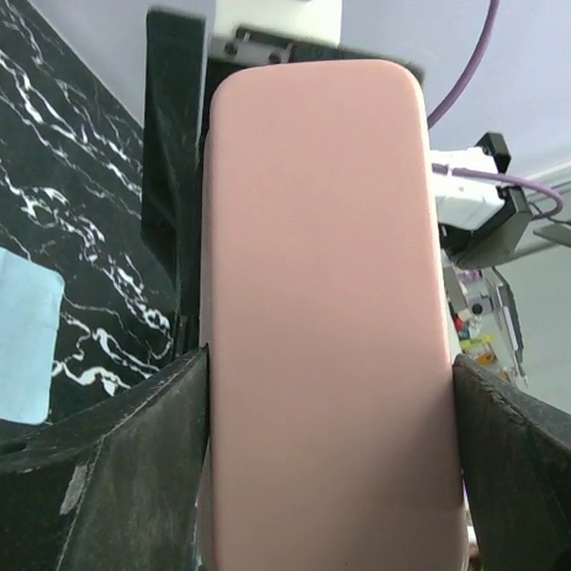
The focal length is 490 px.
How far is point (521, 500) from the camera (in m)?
0.089
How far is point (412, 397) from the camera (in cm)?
12.4
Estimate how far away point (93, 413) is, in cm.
9.3
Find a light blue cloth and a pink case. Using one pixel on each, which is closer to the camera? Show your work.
Light blue cloth: at (6, 299), depth ~ 39.4 cm
Pink case: at (338, 490), depth ~ 12.1 cm
Comparison: 12.1 < 39.4
Closer: pink case
